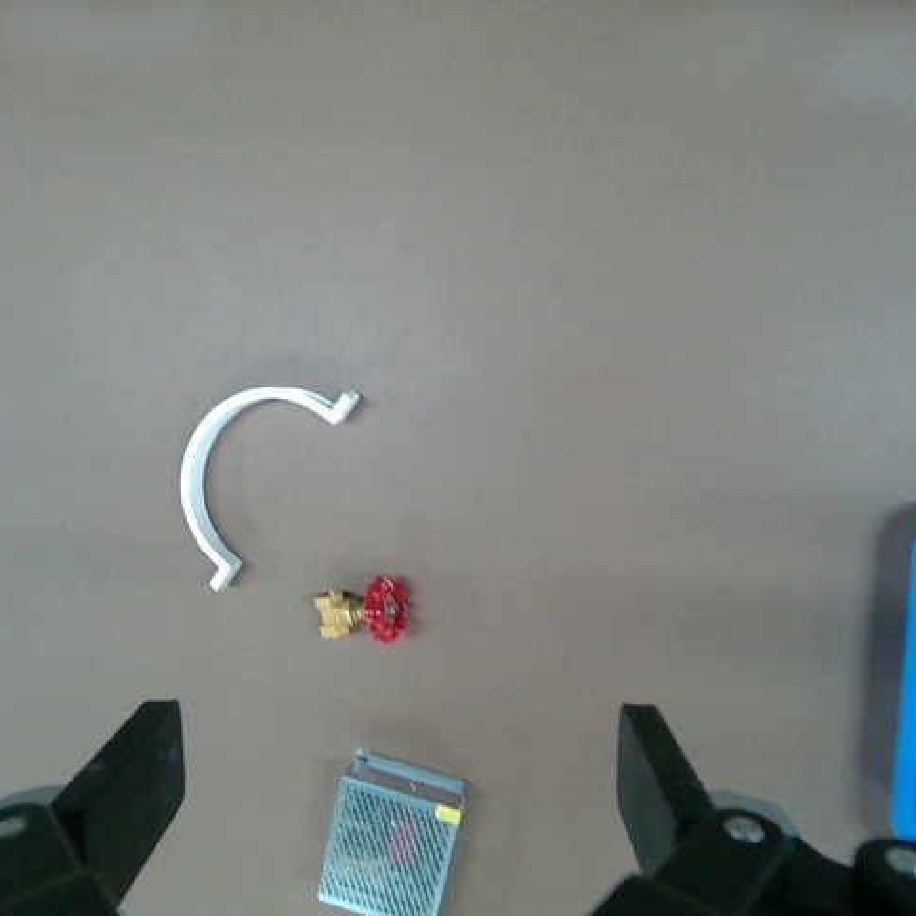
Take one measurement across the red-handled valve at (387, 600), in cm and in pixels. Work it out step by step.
True span ≈ 5.0 cm
Edge pixels: (387, 577), (387, 642)
Span in the image = 642 − 577 = 65 px
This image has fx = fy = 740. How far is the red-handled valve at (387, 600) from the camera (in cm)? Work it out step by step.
Distance from the camera = focal length × true span / span in the image = 740 × 5.0 / 65 = 56.9 cm
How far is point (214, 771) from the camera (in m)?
0.65
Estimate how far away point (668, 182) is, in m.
0.55
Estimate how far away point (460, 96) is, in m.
0.57
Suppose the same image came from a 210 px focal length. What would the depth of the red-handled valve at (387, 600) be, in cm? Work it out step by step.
Distance from the camera = focal length × true span / span in the image = 210 × 5.0 / 65 = 16.2 cm
